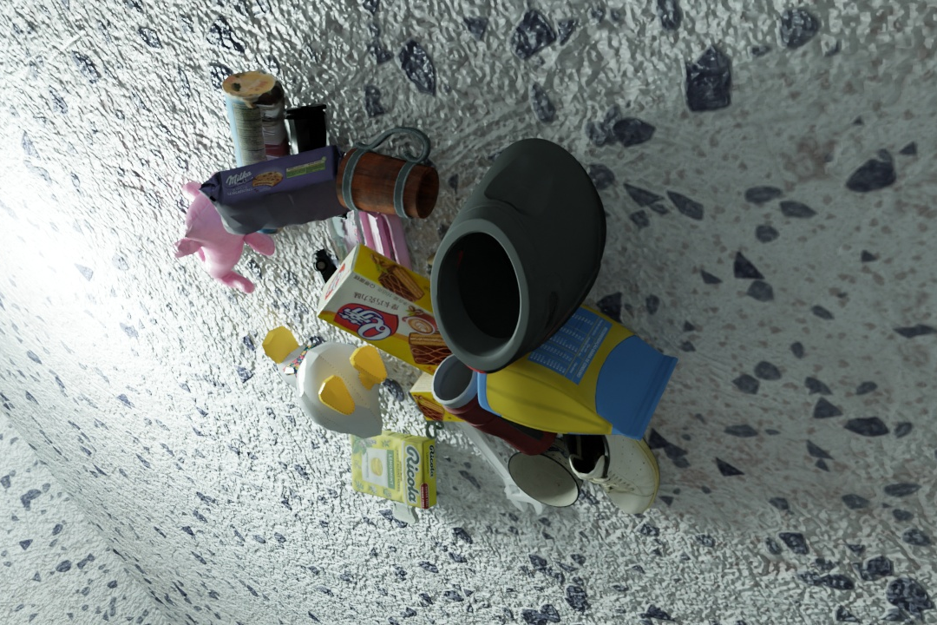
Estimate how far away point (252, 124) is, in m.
1.079
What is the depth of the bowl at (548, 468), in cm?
120.9
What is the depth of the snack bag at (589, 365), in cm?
98.5
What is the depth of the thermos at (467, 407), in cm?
110.1
